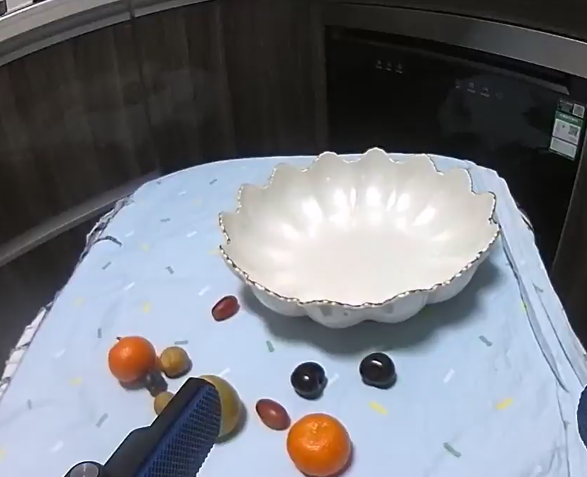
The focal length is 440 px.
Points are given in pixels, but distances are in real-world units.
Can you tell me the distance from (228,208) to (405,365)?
1.135 feet

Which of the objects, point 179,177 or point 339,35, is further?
point 339,35

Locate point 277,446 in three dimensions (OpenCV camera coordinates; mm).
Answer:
(-18, 152, 294)

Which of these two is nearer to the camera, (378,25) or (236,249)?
(236,249)

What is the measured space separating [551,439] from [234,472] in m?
0.231

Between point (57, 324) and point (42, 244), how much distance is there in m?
0.401

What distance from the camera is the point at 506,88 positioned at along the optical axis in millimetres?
556

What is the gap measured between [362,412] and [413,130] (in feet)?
1.932

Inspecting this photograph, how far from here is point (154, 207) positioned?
62.0 centimetres

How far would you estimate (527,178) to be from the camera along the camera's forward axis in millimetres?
588

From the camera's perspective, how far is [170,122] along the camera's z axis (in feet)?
2.692

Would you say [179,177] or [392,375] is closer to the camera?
[392,375]

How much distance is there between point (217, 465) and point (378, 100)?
28.28 inches

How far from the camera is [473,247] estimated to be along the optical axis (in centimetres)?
39.4

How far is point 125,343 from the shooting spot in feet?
1.166

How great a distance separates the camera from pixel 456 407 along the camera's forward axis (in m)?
0.293

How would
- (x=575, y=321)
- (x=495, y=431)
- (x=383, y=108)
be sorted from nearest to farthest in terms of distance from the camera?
(x=495, y=431) < (x=575, y=321) < (x=383, y=108)

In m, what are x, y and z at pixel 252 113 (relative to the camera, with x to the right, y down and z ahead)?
(-0.097, -0.270, 0.918)

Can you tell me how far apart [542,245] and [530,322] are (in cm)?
33.4

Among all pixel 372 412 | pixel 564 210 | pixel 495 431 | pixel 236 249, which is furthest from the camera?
pixel 564 210

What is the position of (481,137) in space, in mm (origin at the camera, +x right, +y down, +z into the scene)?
(295, -167, 635)

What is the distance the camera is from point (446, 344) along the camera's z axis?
1.136 feet

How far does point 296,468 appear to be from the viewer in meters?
0.277
